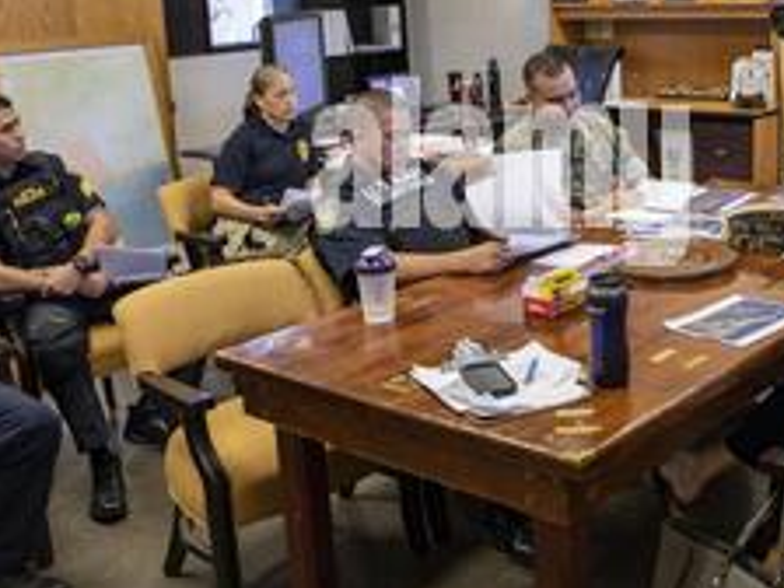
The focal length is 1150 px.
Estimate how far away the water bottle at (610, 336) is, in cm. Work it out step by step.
Opposite edges: (606, 269), (612, 389)
Real size across the view ~ 21.2 cm
Size in the image = sqrt((612 - 606)**2 + (389 - 269)**2) = 120 px
Distance = focal length * real size / size in the image = 1150 * 21.2 / 120 = 203.2 cm
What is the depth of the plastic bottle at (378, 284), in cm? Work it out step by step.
Opposite edges: (372, 244), (380, 325)
Real size across the view ~ 17.4 cm
Size in the image = sqrt((380 - 372)**2 + (325 - 244)**2) = 81 px
Distance = focal length * real size / size in the image = 1150 * 17.4 / 81 = 247.0 cm
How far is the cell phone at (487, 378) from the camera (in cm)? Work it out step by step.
Opposite edges: (460, 378), (514, 379)
Real size across the view ~ 9.5 cm
Size in the image = sqrt((514 - 460)**2 + (379 - 378)**2) = 54 px
Distance = focal length * real size / size in the image = 1150 * 9.5 / 54 = 202.3 cm
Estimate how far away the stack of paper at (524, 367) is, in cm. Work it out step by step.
Opposite edges: (409, 377), (587, 379)
Real size across the view ~ 31.7 cm
Size in the image = sqrt((587 - 409)**2 + (379 - 377)**2) = 178 px
Distance = focal length * real size / size in the image = 1150 * 31.7 / 178 = 204.8 cm
